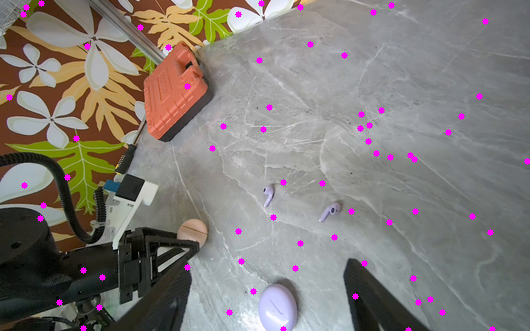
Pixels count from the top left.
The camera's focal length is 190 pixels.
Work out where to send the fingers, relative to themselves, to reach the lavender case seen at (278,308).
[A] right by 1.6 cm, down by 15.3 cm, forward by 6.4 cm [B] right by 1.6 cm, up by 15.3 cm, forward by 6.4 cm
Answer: A
